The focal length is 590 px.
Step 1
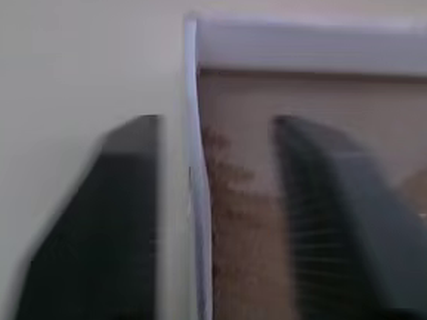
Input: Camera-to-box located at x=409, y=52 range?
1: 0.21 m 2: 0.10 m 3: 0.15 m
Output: 3
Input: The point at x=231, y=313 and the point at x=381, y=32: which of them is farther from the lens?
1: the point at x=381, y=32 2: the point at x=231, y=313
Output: 1
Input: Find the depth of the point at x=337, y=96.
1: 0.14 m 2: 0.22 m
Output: 1
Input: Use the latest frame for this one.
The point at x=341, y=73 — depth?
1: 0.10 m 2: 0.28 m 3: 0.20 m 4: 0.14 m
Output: 4
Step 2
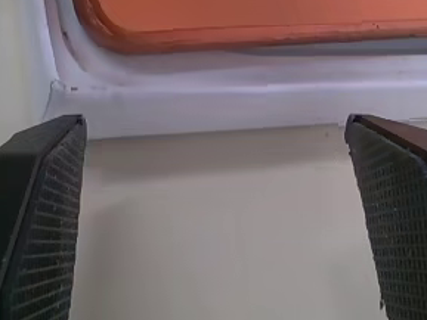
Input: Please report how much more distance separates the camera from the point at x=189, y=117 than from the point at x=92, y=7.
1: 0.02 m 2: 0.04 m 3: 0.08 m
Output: 1
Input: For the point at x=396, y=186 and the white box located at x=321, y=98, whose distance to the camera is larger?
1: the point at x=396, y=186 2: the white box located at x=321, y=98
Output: 2
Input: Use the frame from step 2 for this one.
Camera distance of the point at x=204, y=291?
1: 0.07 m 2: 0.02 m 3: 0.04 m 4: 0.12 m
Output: 4
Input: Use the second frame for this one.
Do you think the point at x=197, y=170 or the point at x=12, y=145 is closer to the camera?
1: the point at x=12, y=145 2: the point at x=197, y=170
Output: 1
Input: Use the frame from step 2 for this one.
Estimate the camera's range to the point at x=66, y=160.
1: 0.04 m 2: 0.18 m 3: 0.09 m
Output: 3
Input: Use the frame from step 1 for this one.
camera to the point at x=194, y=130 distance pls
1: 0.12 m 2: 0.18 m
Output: 1
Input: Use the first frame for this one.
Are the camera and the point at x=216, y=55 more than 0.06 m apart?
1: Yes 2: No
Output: 1
